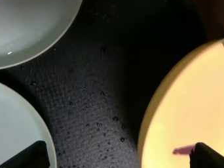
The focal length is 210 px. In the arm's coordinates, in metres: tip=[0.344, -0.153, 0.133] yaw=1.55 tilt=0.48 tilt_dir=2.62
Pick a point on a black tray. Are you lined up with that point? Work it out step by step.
Black tray: pixel (99, 78)
Where the gripper would land: (88, 104)
Error right in the picture: about 0.011 m
Error up in the picture: about 0.028 m
Picture right, in the arm's axes = (cos(yaw), sin(yaw)) = (cos(1.55), sin(1.55)) = (0.021, 1.000)
Picture up, in the arm's axes = (-sin(yaw), cos(yaw)) = (-1.000, 0.021)
Move = error right * picture right + error up * picture up = 0.011 * (0.021, 1.000) + 0.028 * (-1.000, 0.021) = (-0.028, 0.012) m
Goal = tip + move = (0.344, -0.153) + (-0.028, 0.012) = (0.316, -0.141) m
Distance to move = sqrt((-0.028)^2 + 0.012^2) = 0.030 m
Lined up (within 0.02 m)? 0.030 >= 0.02, so no
